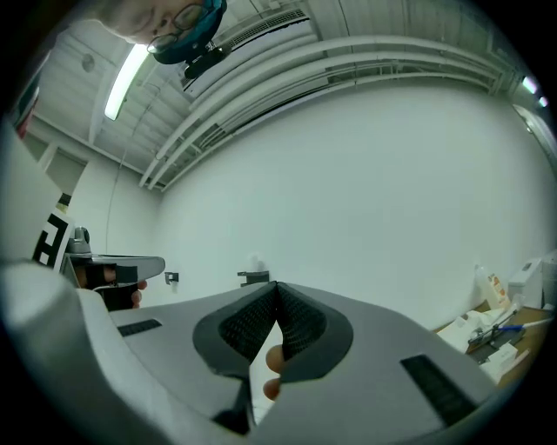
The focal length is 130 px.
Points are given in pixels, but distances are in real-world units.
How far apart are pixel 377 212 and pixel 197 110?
180.0 cm

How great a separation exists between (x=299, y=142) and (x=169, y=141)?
1.60 metres

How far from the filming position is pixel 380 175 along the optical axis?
601mm

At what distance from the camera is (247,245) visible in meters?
0.85

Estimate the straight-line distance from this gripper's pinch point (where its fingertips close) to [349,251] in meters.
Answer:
0.60

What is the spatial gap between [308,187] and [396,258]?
605 mm

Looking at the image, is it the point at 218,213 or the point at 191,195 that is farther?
the point at 191,195

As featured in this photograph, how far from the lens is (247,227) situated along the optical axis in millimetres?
891

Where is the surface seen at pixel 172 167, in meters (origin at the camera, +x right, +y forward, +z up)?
(-1.829, 1.822, 0.922)

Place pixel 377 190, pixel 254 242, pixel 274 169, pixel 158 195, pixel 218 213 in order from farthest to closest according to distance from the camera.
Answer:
pixel 158 195, pixel 218 213, pixel 274 169, pixel 254 242, pixel 377 190

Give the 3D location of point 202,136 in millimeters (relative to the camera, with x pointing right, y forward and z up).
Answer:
(-952, 1342, 1059)

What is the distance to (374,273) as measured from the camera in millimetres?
500

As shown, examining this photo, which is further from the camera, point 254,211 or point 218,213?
point 218,213

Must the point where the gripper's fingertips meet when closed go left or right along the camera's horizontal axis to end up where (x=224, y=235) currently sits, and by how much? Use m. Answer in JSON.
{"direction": "left", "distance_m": 0.404}

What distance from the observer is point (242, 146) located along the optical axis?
1.23 m

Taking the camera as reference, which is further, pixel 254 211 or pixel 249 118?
pixel 249 118

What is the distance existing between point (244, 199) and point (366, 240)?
0.84 meters

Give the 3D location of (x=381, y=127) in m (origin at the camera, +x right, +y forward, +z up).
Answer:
(0.720, 0.659, 0.651)

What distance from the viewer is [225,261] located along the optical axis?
895 mm

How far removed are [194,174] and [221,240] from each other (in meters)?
1.19

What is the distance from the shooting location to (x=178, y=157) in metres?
1.70

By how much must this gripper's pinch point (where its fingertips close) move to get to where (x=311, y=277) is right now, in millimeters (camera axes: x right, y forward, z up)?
(172, 517, -237)

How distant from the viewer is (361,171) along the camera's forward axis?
657 millimetres

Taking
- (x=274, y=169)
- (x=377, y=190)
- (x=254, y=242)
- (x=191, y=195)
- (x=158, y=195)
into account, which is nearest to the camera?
(x=377, y=190)

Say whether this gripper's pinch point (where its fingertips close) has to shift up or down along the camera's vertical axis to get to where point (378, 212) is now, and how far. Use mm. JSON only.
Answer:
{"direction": "up", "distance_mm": 93}

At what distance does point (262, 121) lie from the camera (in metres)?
1.24

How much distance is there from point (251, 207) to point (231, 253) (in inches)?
14.14
